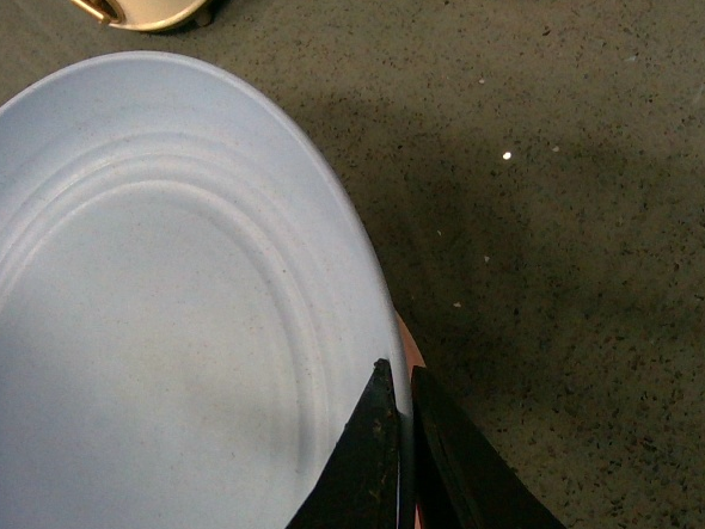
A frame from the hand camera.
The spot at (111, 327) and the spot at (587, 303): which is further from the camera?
the spot at (587, 303)
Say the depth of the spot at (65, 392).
about 15.3 centimetres
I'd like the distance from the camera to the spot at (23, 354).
about 16.5 centimetres
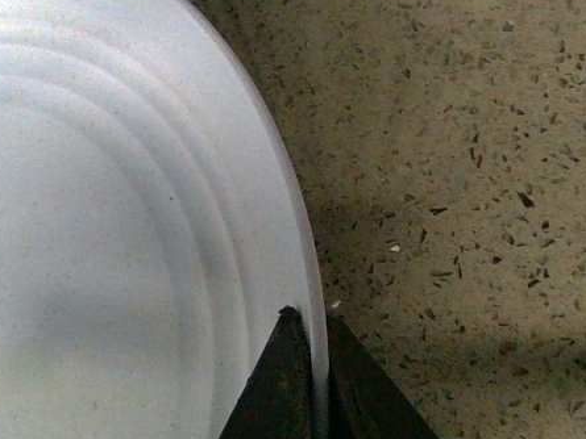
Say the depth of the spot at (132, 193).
about 12.6 centimetres
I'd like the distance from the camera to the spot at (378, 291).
about 12.3 centimetres
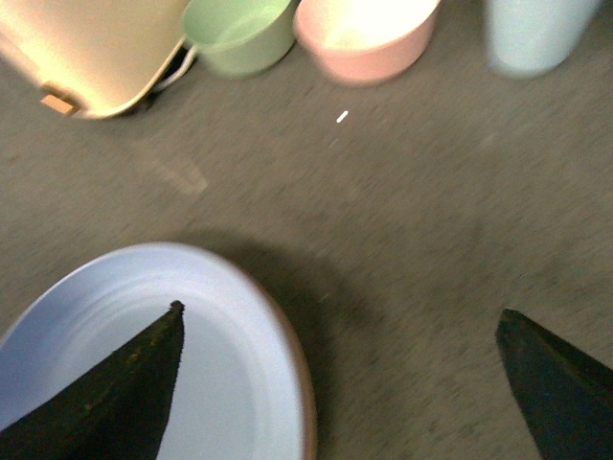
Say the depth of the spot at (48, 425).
about 6.0 centimetres
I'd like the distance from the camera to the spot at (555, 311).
about 20.8 centimetres
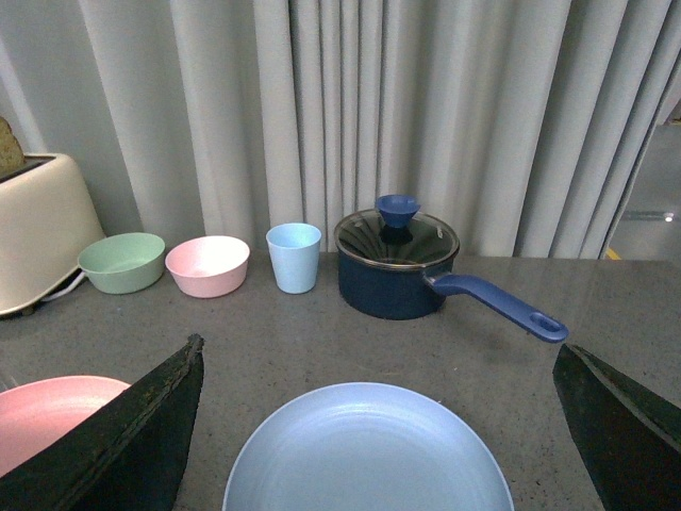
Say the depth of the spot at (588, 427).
about 8.8 centimetres
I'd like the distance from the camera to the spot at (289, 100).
about 57.1 centimetres
